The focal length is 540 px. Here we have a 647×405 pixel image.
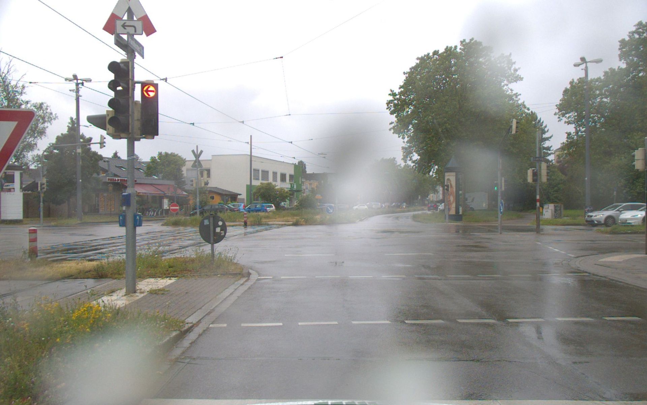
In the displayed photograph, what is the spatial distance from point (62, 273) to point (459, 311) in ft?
26.6

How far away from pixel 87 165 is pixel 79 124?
811cm

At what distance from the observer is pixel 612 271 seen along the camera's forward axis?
12202 mm

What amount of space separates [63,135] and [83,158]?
13.4 ft

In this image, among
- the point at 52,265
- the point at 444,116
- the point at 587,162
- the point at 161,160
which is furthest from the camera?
the point at 161,160

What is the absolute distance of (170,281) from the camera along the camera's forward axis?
10.0 m

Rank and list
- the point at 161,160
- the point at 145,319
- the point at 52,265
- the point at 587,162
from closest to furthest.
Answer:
the point at 145,319 → the point at 52,265 → the point at 587,162 → the point at 161,160

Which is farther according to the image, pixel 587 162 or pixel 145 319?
pixel 587 162

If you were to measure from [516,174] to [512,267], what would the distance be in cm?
4972

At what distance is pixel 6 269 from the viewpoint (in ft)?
39.4

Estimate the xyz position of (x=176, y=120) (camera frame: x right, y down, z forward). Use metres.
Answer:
(-2.53, -1.25, 9.06)

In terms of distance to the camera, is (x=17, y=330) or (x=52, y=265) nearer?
(x=17, y=330)

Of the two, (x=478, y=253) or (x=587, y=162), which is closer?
(x=478, y=253)

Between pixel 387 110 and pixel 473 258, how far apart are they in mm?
41505

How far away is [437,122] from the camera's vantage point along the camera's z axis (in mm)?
49115

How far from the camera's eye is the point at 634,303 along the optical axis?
8.36 meters

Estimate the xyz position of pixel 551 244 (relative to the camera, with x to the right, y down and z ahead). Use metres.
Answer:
(7.63, 1.48, 18.67)

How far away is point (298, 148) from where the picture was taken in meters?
36.1

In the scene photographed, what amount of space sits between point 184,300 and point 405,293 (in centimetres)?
359

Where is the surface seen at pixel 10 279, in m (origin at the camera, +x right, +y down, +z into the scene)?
(-6.12, 1.46, 10.46)

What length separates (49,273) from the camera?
11.2 meters

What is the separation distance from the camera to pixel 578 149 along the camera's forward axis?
44.2 metres

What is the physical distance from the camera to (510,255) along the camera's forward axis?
50.0 ft
